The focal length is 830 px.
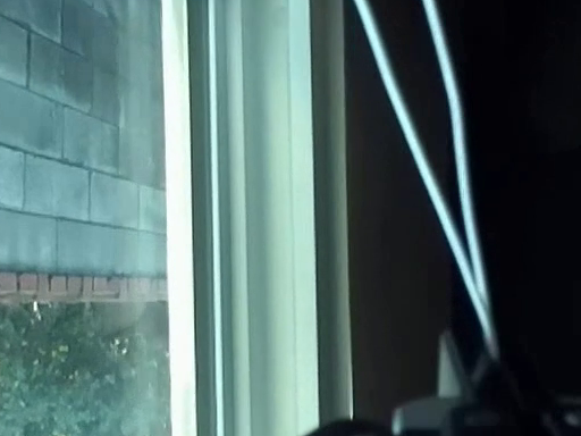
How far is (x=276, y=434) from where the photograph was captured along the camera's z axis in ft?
1.670

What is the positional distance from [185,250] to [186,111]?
0.290ft

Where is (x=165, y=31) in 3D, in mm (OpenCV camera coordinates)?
(-78, -116, 536)

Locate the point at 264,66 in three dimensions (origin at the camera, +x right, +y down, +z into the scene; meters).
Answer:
(-0.016, -0.098, 0.555)

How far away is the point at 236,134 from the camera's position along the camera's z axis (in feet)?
1.801

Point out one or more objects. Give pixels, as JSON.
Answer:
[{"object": "window", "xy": [272, 223]}]

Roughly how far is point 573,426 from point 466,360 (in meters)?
0.031

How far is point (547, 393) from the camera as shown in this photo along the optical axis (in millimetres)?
134

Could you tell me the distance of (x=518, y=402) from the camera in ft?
0.433

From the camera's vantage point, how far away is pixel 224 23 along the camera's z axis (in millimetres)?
551

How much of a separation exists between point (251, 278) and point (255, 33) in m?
0.160

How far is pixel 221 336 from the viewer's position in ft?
1.722

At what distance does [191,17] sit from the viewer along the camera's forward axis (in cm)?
54.4

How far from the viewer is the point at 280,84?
54.9 centimetres
